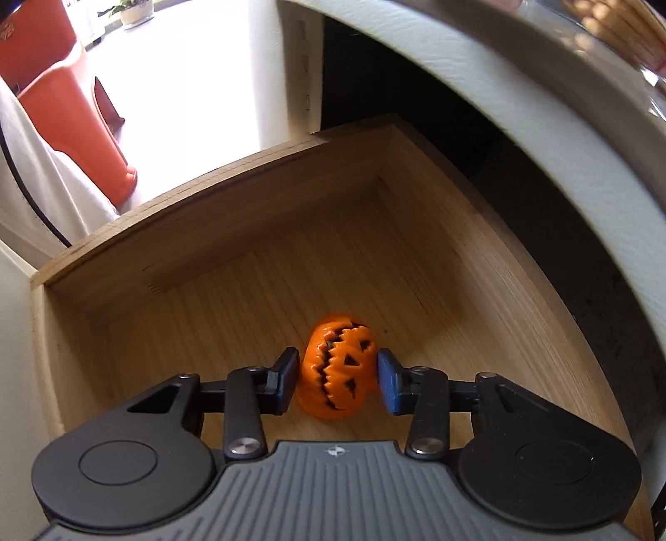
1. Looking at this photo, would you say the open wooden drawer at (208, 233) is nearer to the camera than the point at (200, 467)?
no
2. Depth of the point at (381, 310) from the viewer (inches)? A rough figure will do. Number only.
7
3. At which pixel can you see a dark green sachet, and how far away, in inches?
not visible
